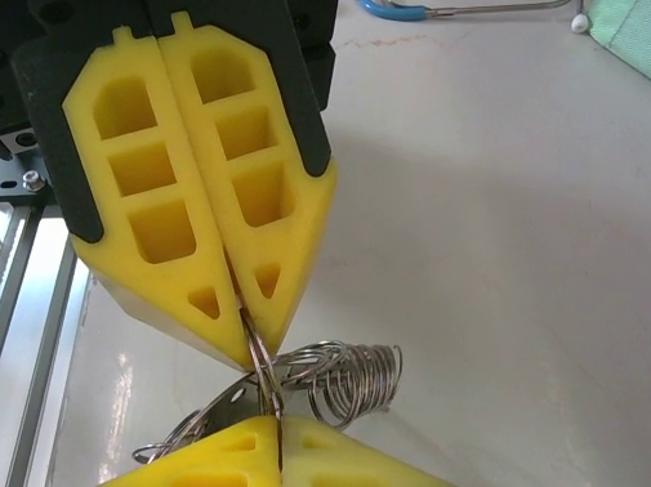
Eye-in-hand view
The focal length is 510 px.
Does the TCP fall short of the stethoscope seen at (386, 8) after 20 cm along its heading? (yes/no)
Yes.
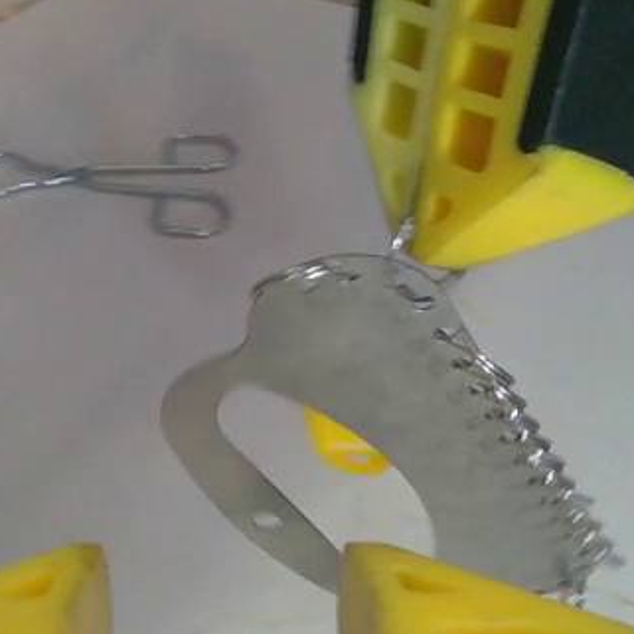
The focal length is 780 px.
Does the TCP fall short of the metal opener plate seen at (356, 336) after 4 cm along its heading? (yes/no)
Yes.
